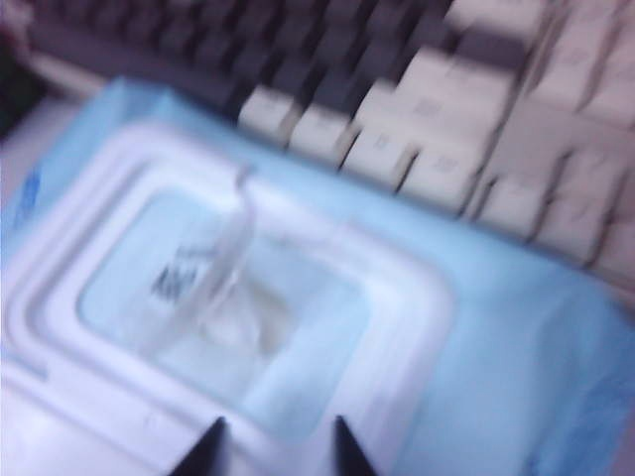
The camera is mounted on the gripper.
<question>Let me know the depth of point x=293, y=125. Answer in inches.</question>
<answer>6.9 in</answer>
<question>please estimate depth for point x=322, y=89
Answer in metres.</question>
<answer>0.177 m</answer>
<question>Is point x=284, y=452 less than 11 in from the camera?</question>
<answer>yes</answer>
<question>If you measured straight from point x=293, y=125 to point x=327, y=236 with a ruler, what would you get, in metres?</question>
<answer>0.057 m</answer>
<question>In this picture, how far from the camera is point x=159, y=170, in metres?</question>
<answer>0.152 m</answer>
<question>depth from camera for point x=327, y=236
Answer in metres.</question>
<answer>0.141 m</answer>
